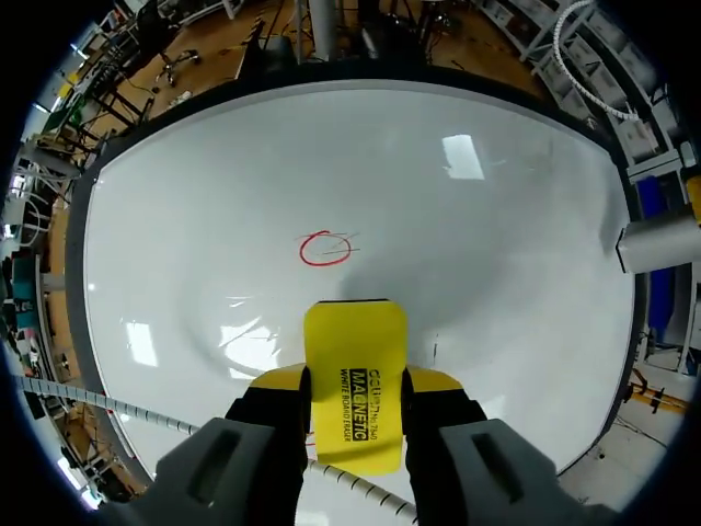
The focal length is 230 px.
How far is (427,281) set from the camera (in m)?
0.16

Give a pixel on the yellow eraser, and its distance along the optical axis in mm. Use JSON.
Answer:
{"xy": [353, 384], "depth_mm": 91}

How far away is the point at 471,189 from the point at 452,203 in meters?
0.02

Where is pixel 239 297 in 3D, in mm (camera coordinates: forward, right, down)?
(157, -88, 22)

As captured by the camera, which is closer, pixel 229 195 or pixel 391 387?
pixel 391 387

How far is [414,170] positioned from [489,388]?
0.20 meters

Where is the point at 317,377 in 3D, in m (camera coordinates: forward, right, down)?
(0.093, -0.017, 0.048)

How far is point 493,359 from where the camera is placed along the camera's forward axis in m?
0.16

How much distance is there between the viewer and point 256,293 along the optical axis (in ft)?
0.52

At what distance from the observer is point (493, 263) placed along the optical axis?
16.2 centimetres

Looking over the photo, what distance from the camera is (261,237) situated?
159 mm

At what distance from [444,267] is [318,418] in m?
0.13

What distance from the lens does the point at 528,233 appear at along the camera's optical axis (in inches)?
6.42

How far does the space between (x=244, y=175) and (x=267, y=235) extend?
5.6 centimetres

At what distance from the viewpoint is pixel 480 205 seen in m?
0.16

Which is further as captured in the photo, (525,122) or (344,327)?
(525,122)

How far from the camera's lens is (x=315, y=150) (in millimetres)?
161
